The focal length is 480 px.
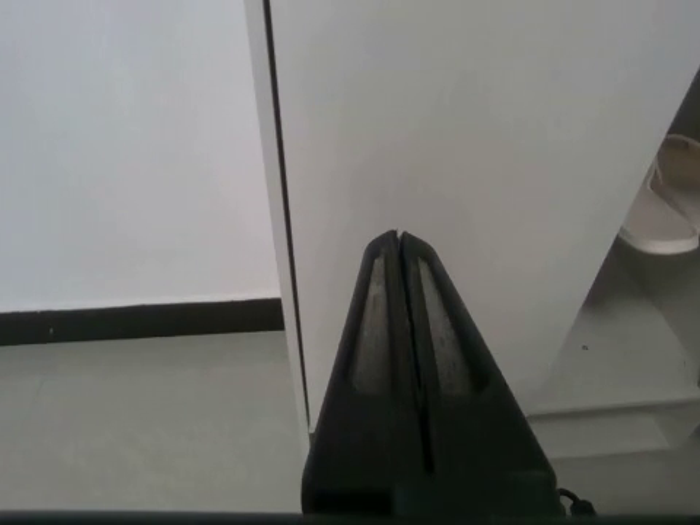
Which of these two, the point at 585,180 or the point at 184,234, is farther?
the point at 184,234

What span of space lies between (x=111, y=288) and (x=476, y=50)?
60.2cm

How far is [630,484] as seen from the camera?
592 millimetres

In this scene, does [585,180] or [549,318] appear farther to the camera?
[549,318]

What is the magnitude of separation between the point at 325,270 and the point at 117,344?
0.537 meters

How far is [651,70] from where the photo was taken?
250mm

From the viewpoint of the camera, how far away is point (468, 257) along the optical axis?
0.327 m

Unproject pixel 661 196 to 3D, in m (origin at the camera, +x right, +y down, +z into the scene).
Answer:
(0.301, -0.064, 0.455)

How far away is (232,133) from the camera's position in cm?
53.6

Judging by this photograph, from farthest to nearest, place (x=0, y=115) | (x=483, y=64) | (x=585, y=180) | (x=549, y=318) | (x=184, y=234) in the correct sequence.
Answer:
(x=184, y=234) → (x=0, y=115) → (x=549, y=318) → (x=585, y=180) → (x=483, y=64)

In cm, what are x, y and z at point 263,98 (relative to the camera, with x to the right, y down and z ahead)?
(-4.3, -8.1, 23.8)

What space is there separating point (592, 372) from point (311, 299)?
0.392m

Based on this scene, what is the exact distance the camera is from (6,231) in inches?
23.56

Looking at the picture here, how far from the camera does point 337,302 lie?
343mm

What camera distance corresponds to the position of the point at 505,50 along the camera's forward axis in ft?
0.776

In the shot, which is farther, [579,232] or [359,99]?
[579,232]

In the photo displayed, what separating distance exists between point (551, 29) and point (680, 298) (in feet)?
1.624

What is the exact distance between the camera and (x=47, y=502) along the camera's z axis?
0.561m

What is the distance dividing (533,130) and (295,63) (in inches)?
5.34

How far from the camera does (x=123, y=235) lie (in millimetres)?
616

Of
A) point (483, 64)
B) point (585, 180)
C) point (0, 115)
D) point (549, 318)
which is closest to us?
point (483, 64)

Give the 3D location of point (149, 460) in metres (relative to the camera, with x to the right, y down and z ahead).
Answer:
(-0.252, 0.249, 0.604)

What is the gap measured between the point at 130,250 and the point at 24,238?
0.410ft
